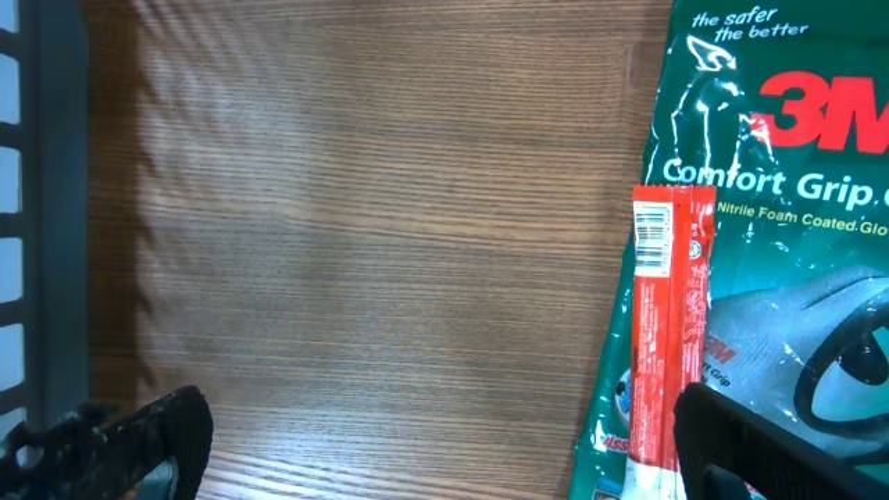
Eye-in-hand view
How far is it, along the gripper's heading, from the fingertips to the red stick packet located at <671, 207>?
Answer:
The red stick packet located at <671, 207>: 0.109 m.
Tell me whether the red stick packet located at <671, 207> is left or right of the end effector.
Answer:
Right, judging by the image.
